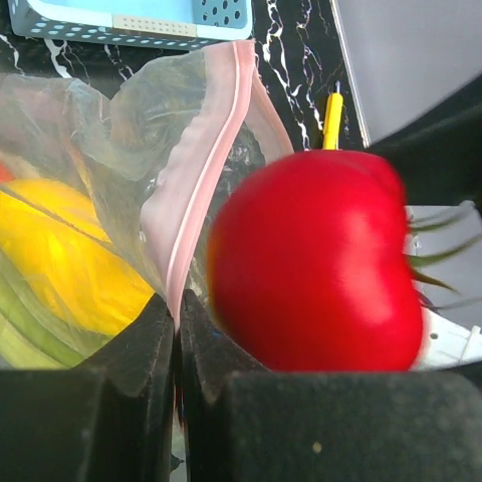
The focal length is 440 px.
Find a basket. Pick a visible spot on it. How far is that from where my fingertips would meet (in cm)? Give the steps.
Where the fingertips would meet: at (176, 297), depth ≈ 14.9 cm
Basket: at (180, 24), depth ≈ 36.3 cm
Ahead = object depth - fingertip depth = 36.3 - 14.9 = 21.4 cm
Right of the fingertips ≈ 0.0 cm
Down from the fingertips ≈ -20.3 cm
Total distance = sqrt(ahead^2 + right^2 + down^2) = sqrt(21.4^2 + 0.0^2 + (-20.3)^2) = 29.5 cm
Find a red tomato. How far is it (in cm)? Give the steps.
Pixel: (316, 303)
Edges: (207, 262), (406, 259)
Size in the image = sqrt((406 - 207)^2 + (262 - 259)^2) = 199 px
Physical size ≈ 5.6 cm
Depth = focal length * physical size / size in the image = 440 * 5.6 / 199 = 12.4 cm
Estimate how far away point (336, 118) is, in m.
0.582
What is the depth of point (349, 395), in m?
0.032
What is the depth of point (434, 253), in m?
0.707
